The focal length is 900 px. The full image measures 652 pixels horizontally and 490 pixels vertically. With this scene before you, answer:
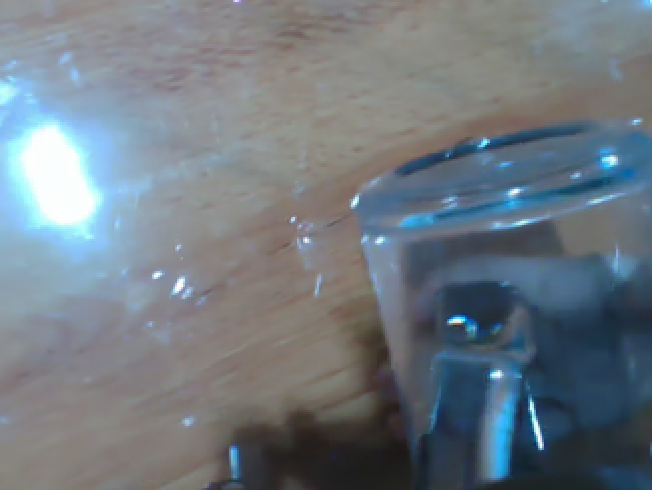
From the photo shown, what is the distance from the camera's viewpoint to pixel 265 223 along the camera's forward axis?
0.354m

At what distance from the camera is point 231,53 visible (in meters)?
0.353

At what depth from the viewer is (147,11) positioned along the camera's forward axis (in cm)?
34.8

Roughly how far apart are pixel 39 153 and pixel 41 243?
1.38 inches

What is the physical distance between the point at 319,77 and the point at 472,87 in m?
0.060

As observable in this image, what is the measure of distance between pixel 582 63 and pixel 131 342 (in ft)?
0.681

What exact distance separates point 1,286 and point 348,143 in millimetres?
146

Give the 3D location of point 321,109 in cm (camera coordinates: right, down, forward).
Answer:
(-0.2, -5.3, 35.8)

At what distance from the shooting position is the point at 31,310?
341 mm

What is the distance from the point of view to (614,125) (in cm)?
36.2

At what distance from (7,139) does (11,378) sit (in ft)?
0.304

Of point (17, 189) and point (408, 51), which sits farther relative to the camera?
point (408, 51)

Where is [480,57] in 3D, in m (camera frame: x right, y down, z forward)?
(0.060, -0.073, 0.367)

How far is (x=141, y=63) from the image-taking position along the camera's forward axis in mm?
348

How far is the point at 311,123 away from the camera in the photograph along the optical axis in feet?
1.172

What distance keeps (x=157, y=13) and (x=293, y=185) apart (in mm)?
86

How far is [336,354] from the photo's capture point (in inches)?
14.10

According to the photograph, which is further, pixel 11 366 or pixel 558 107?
pixel 558 107

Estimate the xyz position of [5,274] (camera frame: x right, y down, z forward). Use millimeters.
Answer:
(-124, 11, 339)

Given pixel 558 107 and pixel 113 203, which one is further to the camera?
pixel 558 107

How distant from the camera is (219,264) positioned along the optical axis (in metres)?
0.352
